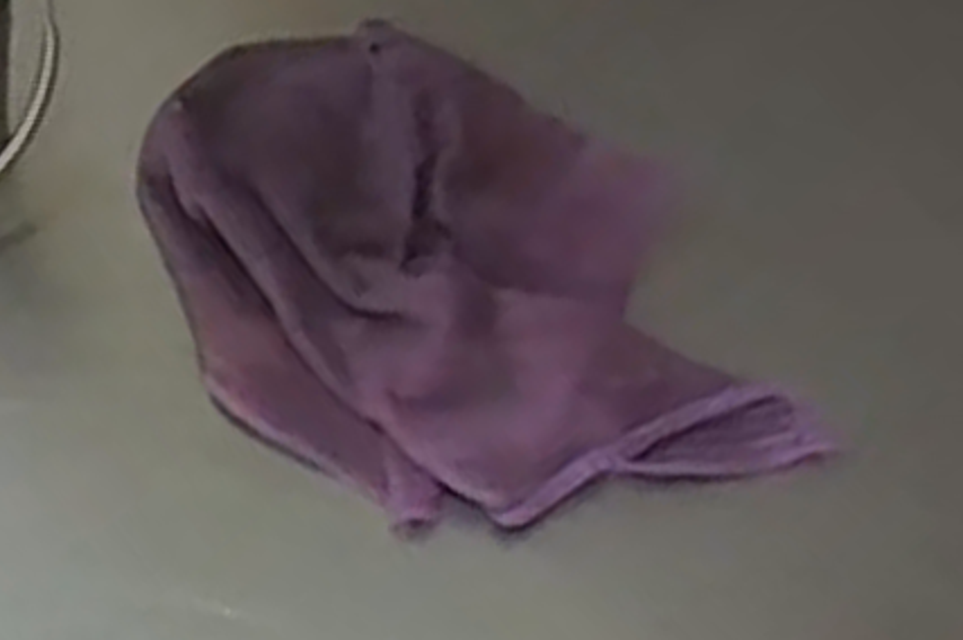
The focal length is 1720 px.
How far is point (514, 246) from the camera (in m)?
0.714
